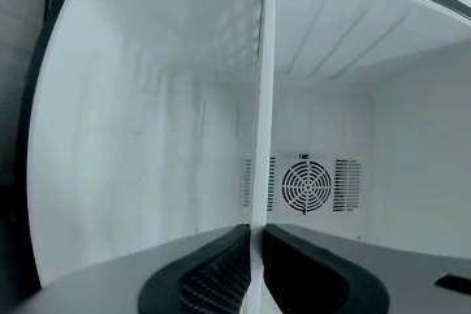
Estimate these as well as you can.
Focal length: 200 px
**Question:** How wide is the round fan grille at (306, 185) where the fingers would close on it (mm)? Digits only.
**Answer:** 82

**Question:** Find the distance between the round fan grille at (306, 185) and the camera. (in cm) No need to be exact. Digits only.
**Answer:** 30

